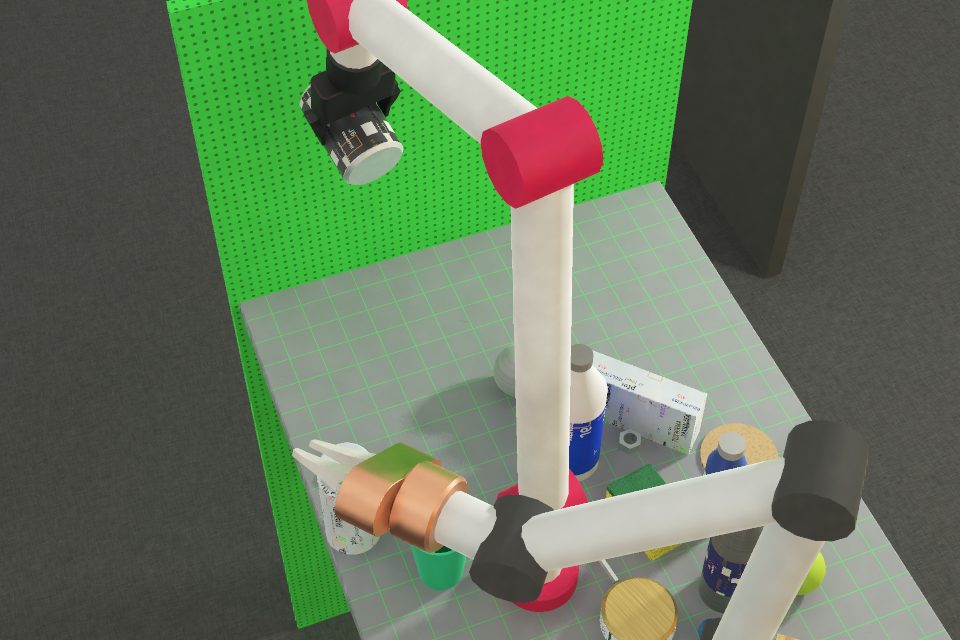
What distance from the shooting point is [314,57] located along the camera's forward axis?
1.67 m

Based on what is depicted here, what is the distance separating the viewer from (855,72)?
141.72 inches

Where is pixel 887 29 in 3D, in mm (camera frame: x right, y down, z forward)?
(1020, -728, 3697)

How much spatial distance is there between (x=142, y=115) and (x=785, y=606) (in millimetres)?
2557

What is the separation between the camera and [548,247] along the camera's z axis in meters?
1.24

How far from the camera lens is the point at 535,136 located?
3.809 feet

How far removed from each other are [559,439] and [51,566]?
63.59 inches

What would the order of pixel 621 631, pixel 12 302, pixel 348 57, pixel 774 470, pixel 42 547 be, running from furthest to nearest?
pixel 12 302
pixel 42 547
pixel 621 631
pixel 348 57
pixel 774 470

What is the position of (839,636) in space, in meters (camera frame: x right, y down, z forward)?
(0.402, 0.354, 1.651)

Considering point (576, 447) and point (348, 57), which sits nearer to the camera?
point (348, 57)

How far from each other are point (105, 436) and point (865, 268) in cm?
164.5

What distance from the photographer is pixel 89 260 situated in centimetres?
322.2

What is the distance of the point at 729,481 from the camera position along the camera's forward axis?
3.893 ft

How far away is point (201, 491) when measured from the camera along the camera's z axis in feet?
9.39

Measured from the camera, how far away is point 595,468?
1781mm

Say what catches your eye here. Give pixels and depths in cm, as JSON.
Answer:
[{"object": "box", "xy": [651, 404], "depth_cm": 175.6}]

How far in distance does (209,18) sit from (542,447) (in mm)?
583

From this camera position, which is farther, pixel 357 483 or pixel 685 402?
pixel 685 402
